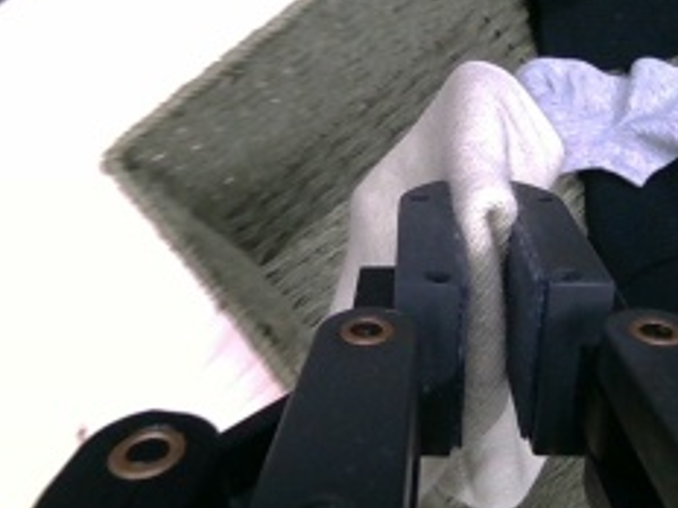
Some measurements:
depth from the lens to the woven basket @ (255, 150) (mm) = 309
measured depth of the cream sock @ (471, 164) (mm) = 108
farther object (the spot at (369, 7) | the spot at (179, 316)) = spot at (179, 316)
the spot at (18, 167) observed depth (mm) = 373
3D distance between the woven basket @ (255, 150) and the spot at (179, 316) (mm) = 103
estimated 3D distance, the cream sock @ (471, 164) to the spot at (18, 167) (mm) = 330
